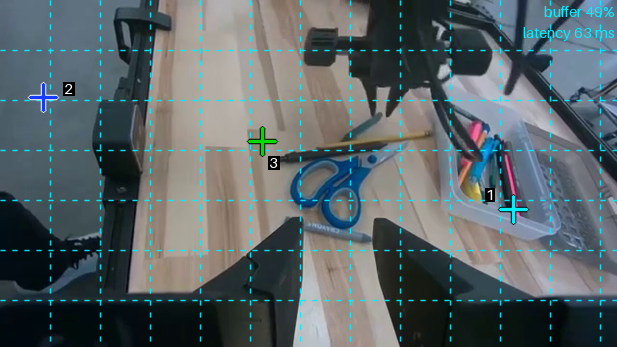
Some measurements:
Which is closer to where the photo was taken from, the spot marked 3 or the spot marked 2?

The spot marked 3

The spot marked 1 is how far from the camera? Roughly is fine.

38 cm

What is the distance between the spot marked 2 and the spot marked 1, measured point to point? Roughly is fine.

160 cm

